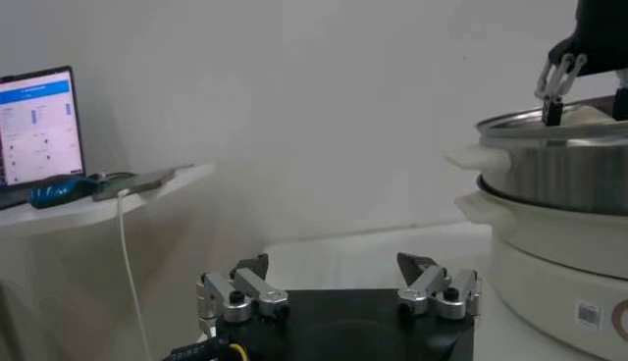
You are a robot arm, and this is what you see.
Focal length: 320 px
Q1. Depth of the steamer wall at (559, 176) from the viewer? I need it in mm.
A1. Roughly 270 mm

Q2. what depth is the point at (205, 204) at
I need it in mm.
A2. Roughly 766 mm

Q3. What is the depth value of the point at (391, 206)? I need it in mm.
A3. Roughly 696 mm

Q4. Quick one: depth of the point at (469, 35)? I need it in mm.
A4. Roughly 602 mm

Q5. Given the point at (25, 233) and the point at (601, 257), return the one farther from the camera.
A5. The point at (25, 233)

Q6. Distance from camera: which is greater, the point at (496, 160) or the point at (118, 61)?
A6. The point at (118, 61)

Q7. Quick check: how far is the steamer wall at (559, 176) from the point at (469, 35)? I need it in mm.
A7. Roughly 436 mm

